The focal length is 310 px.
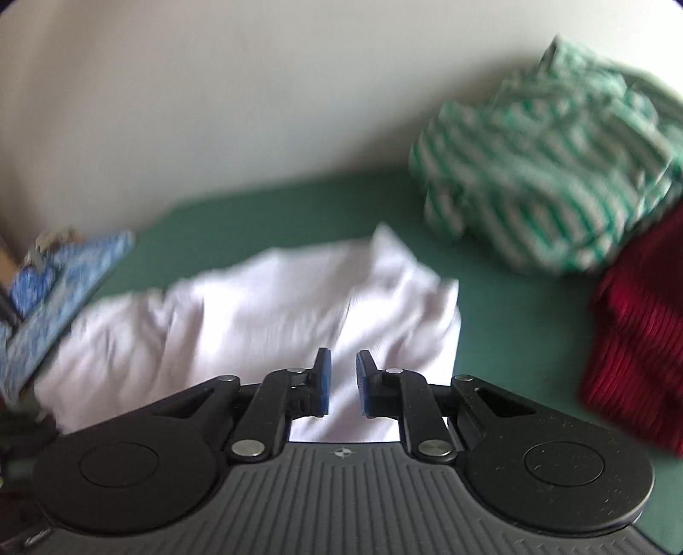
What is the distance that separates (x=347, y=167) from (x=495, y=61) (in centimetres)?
24.9

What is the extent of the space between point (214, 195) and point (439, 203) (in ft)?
1.304

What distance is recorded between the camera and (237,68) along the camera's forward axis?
359 millimetres

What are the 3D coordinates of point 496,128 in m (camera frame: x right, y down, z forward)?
(0.129, -0.124, 0.220)

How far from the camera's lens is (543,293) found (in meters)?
0.195

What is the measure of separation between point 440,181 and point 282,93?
26.2cm

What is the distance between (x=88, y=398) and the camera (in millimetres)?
225

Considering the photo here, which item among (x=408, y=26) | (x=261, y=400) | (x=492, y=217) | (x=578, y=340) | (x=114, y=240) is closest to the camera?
(x=261, y=400)

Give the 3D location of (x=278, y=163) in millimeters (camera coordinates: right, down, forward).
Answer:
(-94, -176, 457)

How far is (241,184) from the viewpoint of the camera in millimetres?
502

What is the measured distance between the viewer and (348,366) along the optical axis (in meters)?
0.172

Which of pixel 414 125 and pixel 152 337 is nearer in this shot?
pixel 152 337

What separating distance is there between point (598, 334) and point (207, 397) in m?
0.209

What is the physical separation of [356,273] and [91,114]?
674mm

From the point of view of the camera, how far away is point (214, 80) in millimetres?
378

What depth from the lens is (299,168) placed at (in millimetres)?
453

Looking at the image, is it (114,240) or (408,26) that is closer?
(408,26)

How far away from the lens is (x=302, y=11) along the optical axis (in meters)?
0.285

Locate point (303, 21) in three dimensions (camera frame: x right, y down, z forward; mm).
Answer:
(-46, -316, 296)

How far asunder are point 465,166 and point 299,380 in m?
0.222

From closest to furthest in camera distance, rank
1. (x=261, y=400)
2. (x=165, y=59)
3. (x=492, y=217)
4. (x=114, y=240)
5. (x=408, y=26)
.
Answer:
(x=261, y=400), (x=492, y=217), (x=408, y=26), (x=165, y=59), (x=114, y=240)

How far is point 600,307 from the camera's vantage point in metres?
0.155

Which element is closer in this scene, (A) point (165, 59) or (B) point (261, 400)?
(B) point (261, 400)
